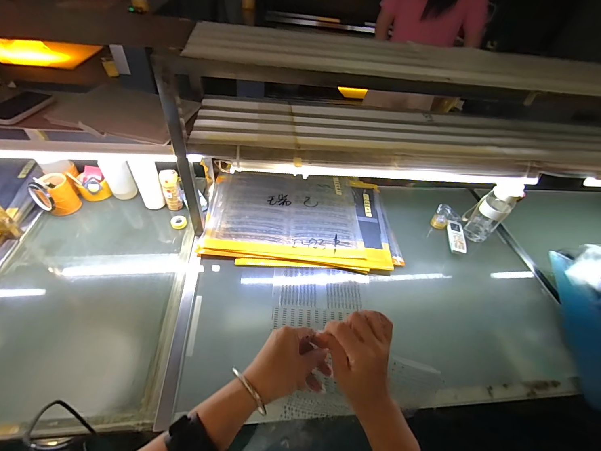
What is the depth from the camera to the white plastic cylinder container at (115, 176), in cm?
91.4
